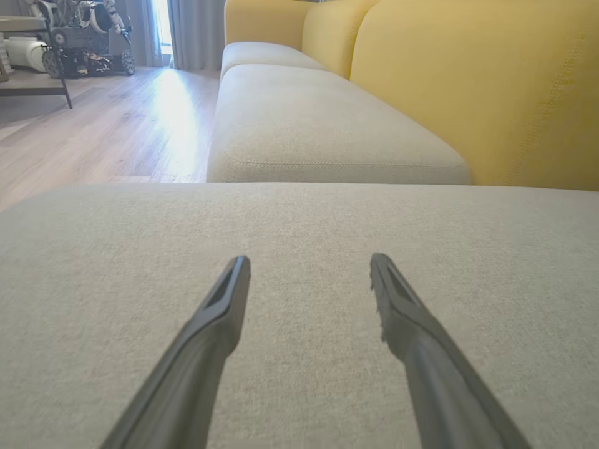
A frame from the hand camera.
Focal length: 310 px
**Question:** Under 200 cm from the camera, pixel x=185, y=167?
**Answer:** Yes

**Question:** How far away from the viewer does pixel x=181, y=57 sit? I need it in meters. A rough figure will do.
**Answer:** ~3.22 m

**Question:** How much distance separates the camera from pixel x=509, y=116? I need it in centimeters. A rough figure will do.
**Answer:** ~61 cm

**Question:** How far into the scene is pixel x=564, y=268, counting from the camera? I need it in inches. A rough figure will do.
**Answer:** ~11 in

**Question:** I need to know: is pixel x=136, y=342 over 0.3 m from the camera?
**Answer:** No

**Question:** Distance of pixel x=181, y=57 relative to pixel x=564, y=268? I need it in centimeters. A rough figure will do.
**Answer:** ~375 cm

